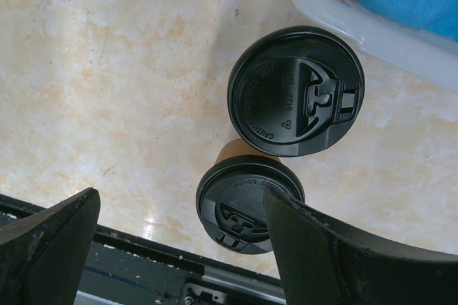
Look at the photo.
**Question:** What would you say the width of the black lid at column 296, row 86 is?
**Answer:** 3.3 inches.

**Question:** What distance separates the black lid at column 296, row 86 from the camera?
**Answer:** 6.9 inches.

